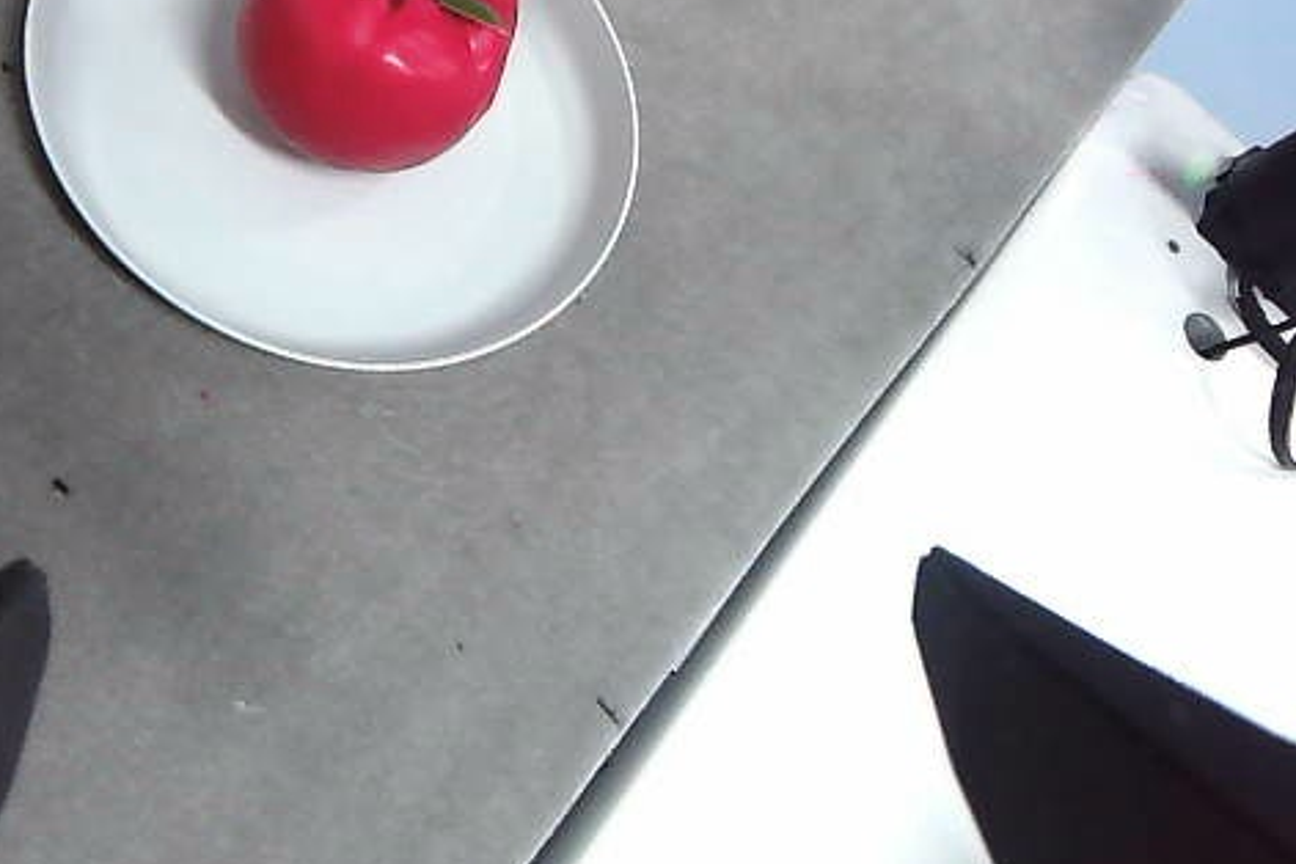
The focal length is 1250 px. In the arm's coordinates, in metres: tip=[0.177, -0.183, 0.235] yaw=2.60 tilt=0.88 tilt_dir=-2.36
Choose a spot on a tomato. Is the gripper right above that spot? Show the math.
Tomato: at (378, 31)
Where the gripper would land: (240, 808)
Error right in the picture ≈ 0.010 m
Error up in the picture ≈ 0.182 m
Picture right, in the arm's axes = (cos(yaw), sin(yaw)) = (cos(2.60), sin(2.60)) = (-0.857, 0.516)
Picture up, in the arm's axes = (-sin(yaw), cos(yaw)) = (-0.516, -0.857)
Move = error right × picture right + error up × picture up = 0.010 × (-0.857, 0.516) + 0.182 × (-0.516, -0.857) = (-0.102, -0.151) m
Target = tip + move = (0.177, -0.183) + (-0.102, -0.151) = (0.075, -0.334) m
Length of the move = √((-0.102)² + (-0.151)²) = 0.182 m
Lined up (within 0.02 m)? 0.182 ≥ 0.02, so no
